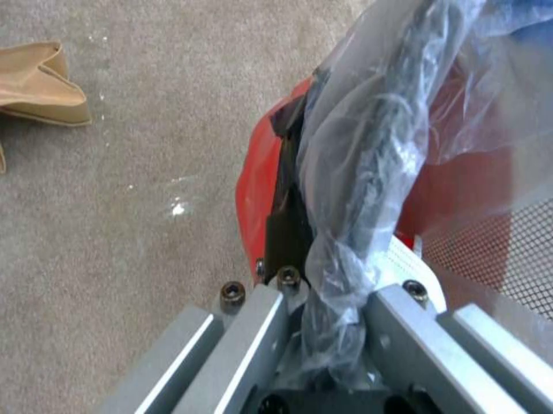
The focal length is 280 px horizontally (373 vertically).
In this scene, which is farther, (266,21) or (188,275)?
(266,21)

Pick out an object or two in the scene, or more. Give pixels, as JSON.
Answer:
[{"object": "clear bag liner", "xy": [352, 190]}]

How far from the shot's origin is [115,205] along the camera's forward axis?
365 mm

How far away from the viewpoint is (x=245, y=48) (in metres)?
0.475

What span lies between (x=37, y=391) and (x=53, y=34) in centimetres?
33.5

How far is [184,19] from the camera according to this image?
0.444 m

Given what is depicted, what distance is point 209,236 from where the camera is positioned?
40.2 cm

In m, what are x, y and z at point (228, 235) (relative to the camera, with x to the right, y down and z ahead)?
(-0.070, 0.032, 0.413)

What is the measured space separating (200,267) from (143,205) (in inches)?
3.88

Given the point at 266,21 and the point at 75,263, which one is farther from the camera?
the point at 266,21

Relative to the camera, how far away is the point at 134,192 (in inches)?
14.83

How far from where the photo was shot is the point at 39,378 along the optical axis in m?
0.308

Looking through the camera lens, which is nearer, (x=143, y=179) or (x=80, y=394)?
(x=80, y=394)

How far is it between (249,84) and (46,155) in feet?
0.955

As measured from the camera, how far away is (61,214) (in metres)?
0.342

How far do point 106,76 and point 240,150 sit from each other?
203 mm

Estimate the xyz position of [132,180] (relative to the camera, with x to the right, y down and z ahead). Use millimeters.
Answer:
(-194, -27, 379)

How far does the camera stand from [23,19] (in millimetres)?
366
